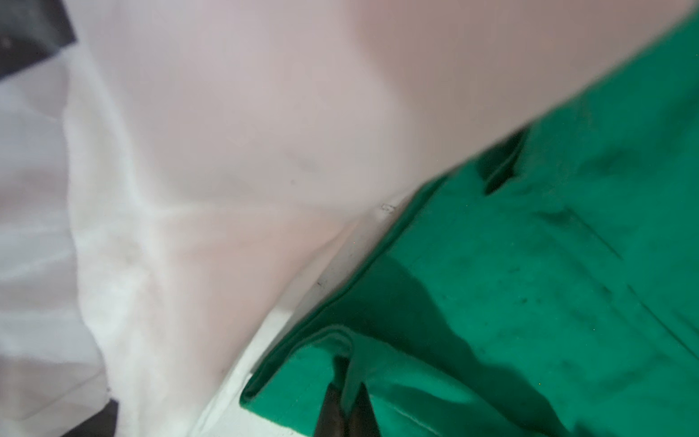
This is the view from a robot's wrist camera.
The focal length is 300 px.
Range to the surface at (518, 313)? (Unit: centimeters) 12 cm.
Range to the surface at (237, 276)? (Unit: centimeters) 7 cm.
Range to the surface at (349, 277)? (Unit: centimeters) 12 cm.
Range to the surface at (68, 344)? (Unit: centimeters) 8 cm.
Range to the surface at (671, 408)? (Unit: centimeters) 15 cm.
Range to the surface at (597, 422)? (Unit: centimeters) 15 cm.
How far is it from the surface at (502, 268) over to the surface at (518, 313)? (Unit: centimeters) 2 cm.
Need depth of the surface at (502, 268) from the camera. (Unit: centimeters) 12 cm.
